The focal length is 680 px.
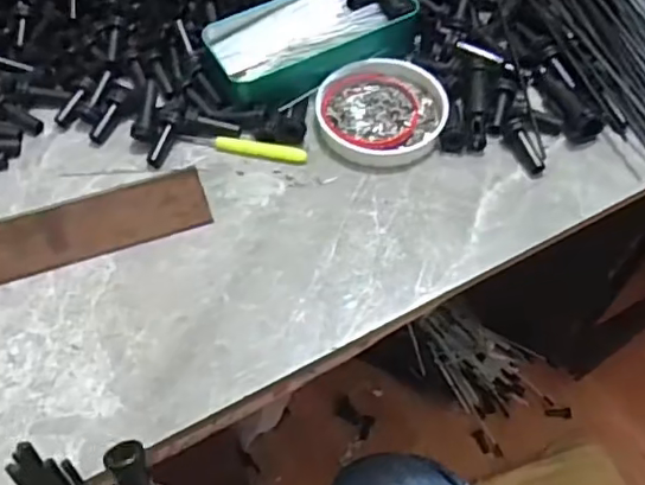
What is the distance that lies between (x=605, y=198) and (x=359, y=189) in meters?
0.160

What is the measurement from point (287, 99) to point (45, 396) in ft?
0.836

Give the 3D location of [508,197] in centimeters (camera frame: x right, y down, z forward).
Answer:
(12.2, -3.0, 45.2)

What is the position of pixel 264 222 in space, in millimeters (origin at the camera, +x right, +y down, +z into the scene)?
(-37, -13, 441)

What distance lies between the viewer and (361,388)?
122.2 centimetres

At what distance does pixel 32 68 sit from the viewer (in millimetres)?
504

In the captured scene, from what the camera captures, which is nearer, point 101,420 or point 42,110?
point 101,420

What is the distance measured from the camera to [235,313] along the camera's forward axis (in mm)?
403

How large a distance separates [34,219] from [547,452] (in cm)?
98.8

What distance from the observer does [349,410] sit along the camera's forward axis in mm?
1219

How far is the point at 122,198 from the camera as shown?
421 mm

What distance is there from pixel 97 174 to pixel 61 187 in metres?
0.026

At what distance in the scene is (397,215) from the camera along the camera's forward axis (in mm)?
443

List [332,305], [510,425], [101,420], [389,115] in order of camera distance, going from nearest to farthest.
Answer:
[101,420]
[332,305]
[389,115]
[510,425]

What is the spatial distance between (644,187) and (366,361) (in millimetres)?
830

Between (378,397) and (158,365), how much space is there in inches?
34.69

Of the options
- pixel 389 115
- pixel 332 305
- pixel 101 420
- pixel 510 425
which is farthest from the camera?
pixel 510 425

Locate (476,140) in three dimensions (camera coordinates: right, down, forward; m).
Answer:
(0.105, -0.070, 0.470)

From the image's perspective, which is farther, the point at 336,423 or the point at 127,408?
the point at 336,423

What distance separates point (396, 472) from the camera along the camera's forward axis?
548 millimetres

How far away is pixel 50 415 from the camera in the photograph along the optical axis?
1.211 feet

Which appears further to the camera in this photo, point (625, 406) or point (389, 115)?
point (625, 406)

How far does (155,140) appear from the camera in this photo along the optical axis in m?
0.474
